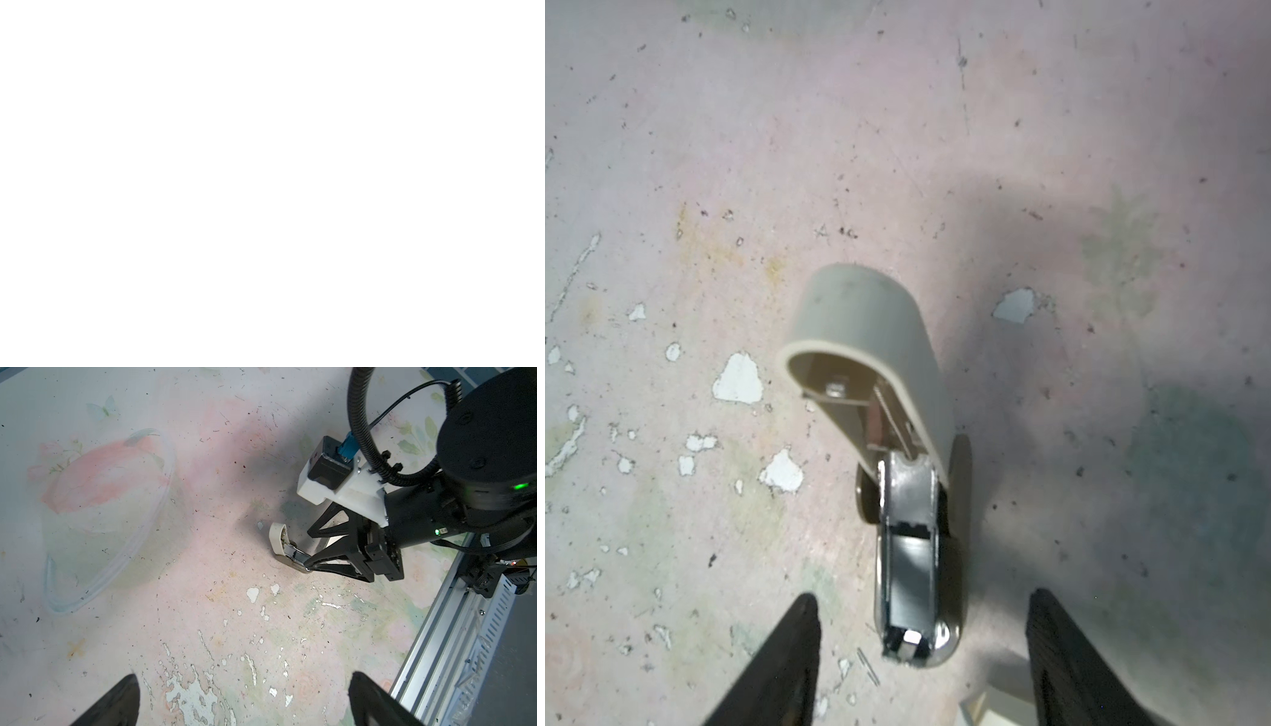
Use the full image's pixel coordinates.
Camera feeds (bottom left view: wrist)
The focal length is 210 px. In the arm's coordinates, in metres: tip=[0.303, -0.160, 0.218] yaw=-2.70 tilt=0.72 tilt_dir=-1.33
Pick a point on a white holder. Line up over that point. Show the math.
White holder: pixel (339, 494)
Going straight down, the gripper lands at: (213, 636)
Gap right in the picture ~ 0.102 m
Gap up in the picture ~ 0.125 m
Picture right, in the arm's axes = (cos(yaw), sin(yaw)) = (cos(-2.70), sin(-2.70)) = (-0.904, -0.427)
Picture up, in the arm's axes = (-sin(yaw), cos(yaw)) = (0.427, -0.904)
Move = gap right * picture right + gap up * picture up = 0.102 * (-0.904, -0.427) + 0.125 * (0.427, -0.904) = (-0.039, -0.157) m
Target = tip + move = (0.303, -0.160) + (-0.039, -0.157) = (0.264, -0.317) m
Distance to move = sqrt((-0.039)**2 + (-0.157)**2) = 0.162 m
Lined up already (within 0.02 m)? 0.162 >= 0.02, so no
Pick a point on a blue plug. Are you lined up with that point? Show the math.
Blue plug: pixel (347, 448)
Going straight down, the gripper lands at: (213, 636)
Gap right in the picture ~ 0.096 m
Gap up in the picture ~ 0.151 m
Picture right, in the arm's axes = (cos(yaw), sin(yaw)) = (cos(-2.70), sin(-2.70)) = (-0.904, -0.427)
Picture up, in the arm's axes = (-sin(yaw), cos(yaw)) = (0.427, -0.904)
Move = gap right * picture right + gap up * picture up = 0.096 * (-0.904, -0.427) + 0.151 * (0.427, -0.904) = (-0.022, -0.177) m
Target = tip + move = (0.303, -0.160) + (-0.022, -0.177) = (0.281, -0.337) m
Distance to move = sqrt((-0.022)**2 + (-0.177)**2) = 0.178 m
Lined up (within 0.02 m)? 0.178 >= 0.02, so no
